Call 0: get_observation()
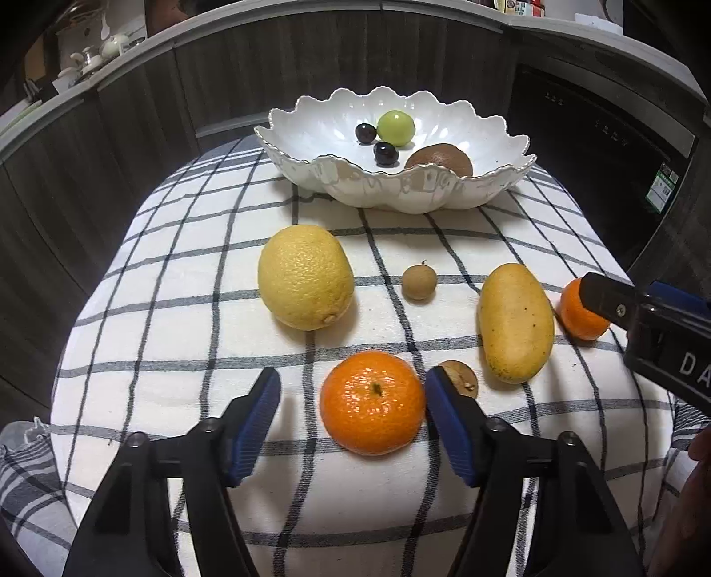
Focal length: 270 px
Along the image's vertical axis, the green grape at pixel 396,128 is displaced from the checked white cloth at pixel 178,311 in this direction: up.
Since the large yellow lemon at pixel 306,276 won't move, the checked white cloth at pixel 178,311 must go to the right in the image to meet it.
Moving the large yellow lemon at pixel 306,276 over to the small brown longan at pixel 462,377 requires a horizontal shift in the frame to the right.
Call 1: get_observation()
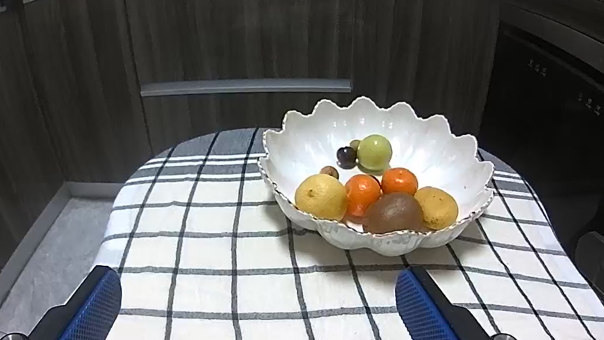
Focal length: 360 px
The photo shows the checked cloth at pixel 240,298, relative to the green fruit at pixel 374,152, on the left.
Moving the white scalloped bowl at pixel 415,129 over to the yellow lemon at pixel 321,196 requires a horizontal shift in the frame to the left.
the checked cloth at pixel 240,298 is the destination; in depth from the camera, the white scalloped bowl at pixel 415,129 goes closer
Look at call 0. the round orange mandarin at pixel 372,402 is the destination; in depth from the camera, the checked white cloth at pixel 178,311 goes closer
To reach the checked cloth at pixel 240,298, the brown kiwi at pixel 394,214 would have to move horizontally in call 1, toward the left.
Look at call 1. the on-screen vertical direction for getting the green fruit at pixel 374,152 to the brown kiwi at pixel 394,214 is down
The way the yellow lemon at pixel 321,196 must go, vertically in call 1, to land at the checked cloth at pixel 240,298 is down.
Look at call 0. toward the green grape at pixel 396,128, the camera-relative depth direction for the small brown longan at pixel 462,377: farther
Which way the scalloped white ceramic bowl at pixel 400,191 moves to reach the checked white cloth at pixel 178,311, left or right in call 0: left.
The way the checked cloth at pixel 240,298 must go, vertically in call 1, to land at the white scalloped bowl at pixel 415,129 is up.
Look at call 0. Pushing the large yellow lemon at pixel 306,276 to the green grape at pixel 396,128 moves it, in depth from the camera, farther
